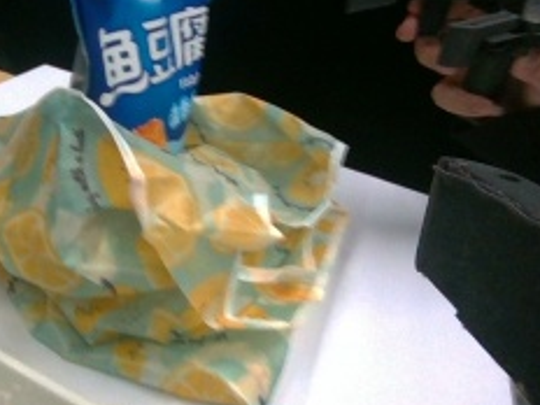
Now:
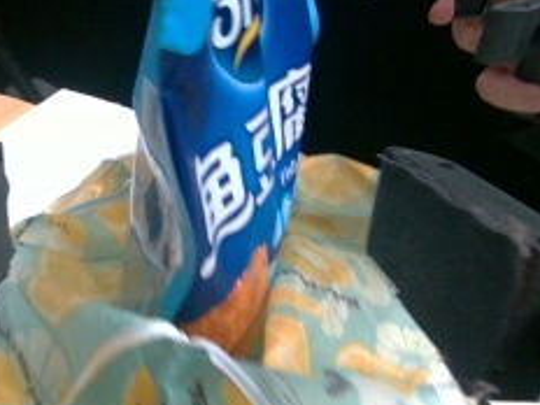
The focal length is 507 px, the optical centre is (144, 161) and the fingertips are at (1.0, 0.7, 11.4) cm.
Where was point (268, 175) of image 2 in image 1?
[163, 68]
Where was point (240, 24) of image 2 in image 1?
out of view
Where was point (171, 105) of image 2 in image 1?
out of view
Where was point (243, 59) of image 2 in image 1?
out of view
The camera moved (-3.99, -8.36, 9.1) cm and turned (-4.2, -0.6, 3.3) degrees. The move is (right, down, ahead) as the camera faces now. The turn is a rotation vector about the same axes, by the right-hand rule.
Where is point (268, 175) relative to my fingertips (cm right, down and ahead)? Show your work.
In image 1: (163, 68)
Lens distortion: small
Corrected for the turn = (163, 68) rotated by (4.2, 0.6, -3.3) degrees = (162, 28)
Parallax in y = 28 - 175 = -147 px
Pixels from centre = 28 - 161 = -133 px
Depth = (focal length · move down - pixels from centre · move ahead) / parallax = (507 · (-8.36) - (-133) · 9.1) / (-147) = (-4238.52 - (-1210.3)) / (-147) = -3028.22 / (-147) = 20.6 cm
Right of the camera = (x - centre x) · depth / focal length = (268 - 144) · 20.6 / 507 = 5.0 cm
Down from the camera = (y - centre y) · depth / focal length = (175 - 161) · 20.6 / 507 = 0.6 cm
From the fingertips = (right, down, depth) - fingertips = (5.0, 0.6, 20.6) - (1.0, 0.7, 11.4) = (4.0, -0.1, 9.2) cm
Between the fingers? no
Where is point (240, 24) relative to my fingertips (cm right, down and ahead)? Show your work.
In image 1: out of view, so can't triangulate
Estimated depth ≈ 17.1 cm
Right of the camera = (x - centre x) · depth / focal length = (240 - 144) · 17.1 / 507 = 3.2 cm
Down from the camera = (y - centre y) · depth / focal length = (24 - 161) · 17.1 / 507 = -4.6 cm
From the fingertips = (right, down, depth) - fingertips = (3.2, -4.6, 17.1) - (1.0, 0.7, 11.4) = (2.2, -5.3, 5.7) cm
Between the fingers? no
